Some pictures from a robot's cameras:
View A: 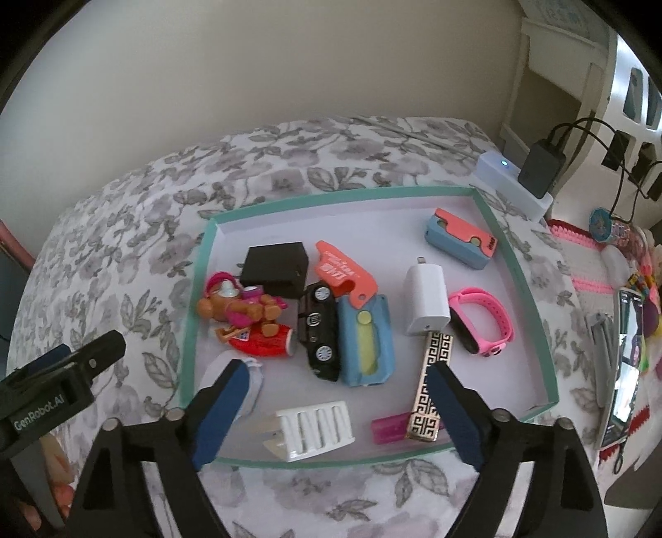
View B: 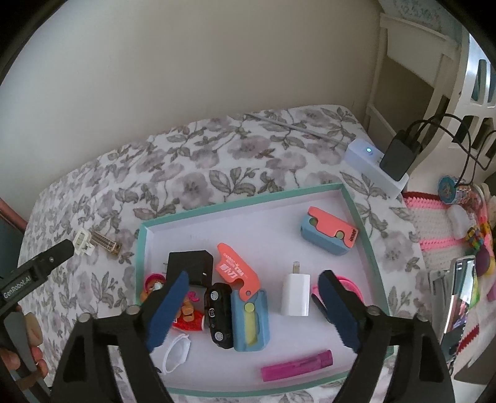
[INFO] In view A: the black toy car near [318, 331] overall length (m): 0.069
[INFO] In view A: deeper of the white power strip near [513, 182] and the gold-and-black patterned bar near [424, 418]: white power strip
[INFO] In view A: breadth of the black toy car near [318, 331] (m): 0.029
